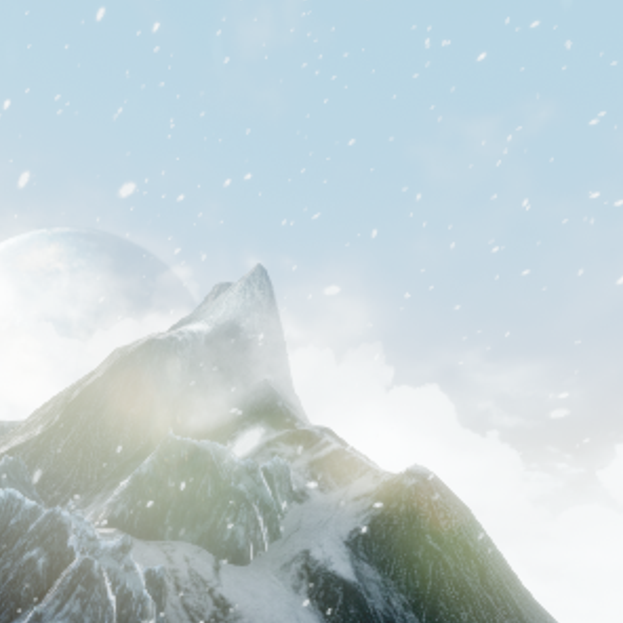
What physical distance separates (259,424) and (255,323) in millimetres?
16131

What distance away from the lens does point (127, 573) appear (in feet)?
48.9

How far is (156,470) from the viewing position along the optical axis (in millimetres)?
22163

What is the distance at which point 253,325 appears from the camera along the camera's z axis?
51247 millimetres

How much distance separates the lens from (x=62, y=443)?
3633 centimetres

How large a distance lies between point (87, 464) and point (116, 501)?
15.1m

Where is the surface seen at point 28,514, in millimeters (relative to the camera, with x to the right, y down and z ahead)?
(-7005, 5055, 15553)

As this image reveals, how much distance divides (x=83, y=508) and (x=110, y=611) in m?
19.6

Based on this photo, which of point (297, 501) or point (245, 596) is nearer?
point (245, 596)

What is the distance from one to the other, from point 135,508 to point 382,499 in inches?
362

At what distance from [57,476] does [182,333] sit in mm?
16821

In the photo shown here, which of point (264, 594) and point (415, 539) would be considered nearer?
point (264, 594)

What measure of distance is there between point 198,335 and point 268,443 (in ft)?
59.7

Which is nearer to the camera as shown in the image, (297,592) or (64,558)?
(64,558)

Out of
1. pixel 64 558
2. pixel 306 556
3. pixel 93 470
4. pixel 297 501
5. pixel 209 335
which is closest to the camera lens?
pixel 64 558

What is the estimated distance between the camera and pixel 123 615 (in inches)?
531

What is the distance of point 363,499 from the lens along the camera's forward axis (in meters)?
26.0

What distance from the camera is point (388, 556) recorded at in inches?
847

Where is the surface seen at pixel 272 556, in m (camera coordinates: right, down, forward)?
(-1.28, 8.11, 20.88)

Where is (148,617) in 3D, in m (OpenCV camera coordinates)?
(-3.69, 6.94, 13.97)

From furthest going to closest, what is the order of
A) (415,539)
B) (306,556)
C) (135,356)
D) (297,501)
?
(135,356)
(297,501)
(415,539)
(306,556)

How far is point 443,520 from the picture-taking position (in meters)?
23.5

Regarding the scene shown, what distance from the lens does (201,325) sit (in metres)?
52.1
